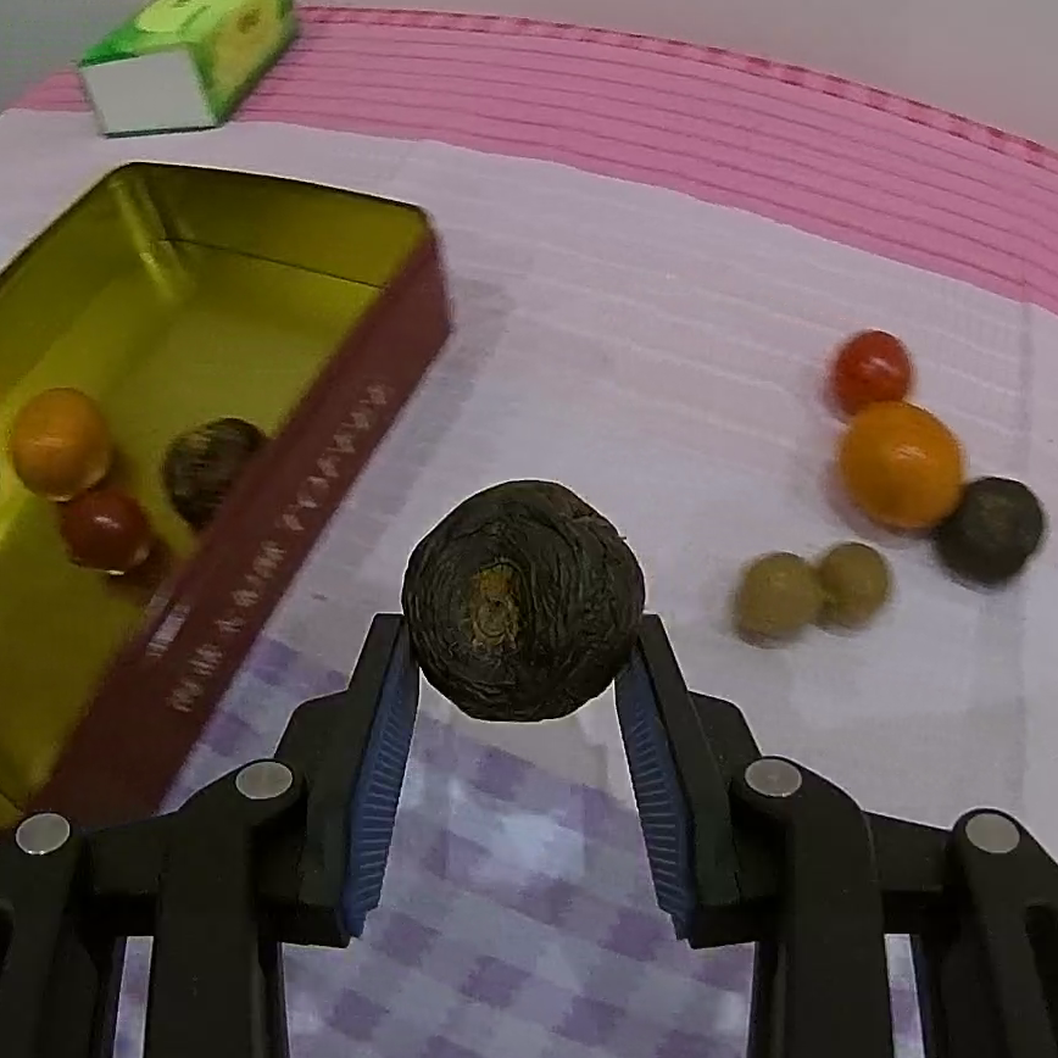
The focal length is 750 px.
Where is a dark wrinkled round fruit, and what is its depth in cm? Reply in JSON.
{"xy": [522, 594], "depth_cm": 10.9}
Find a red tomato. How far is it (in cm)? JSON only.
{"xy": [874, 368], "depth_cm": 22.9}
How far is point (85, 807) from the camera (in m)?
0.151
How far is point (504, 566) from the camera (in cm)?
11.1
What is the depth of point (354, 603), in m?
0.219
